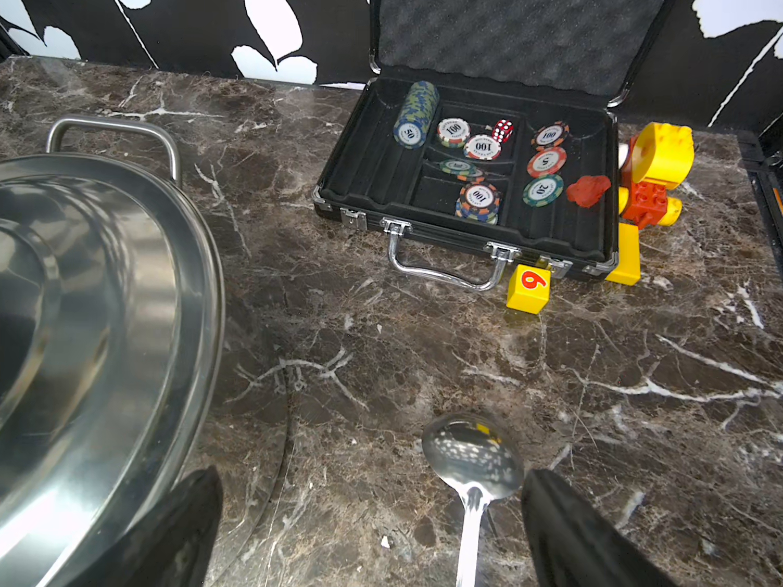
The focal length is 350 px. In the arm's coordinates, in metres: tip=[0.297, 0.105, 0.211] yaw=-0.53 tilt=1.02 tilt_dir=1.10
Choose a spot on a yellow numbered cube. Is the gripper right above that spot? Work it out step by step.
Yellow numbered cube: pixel (529, 286)
Going straight down, the gripper lands at: (390, 502)
Gap right in the image ≈ 0.123 m
Gap up in the image ≈ 0.148 m
Image right, in the arm's axes = (cos(yaw), sin(yaw)) = (cos(-0.53), sin(-0.53)) = (0.863, -0.506)
Image up, in the arm's axes = (-sin(yaw), cos(yaw)) = (0.506, 0.863)
Move = gap right × image right + gap up × image up = 0.123 × (0.863, -0.506) + 0.148 × (0.506, 0.863) = (0.181, 0.065) m
Target = tip + move = (0.297, 0.105) + (0.181, 0.065) = (0.478, 0.170) m
Distance to move = √(0.181² + 0.065²) = 0.192 m
Lined up (within 0.02 m)? 0.192 ≥ 0.02, so no
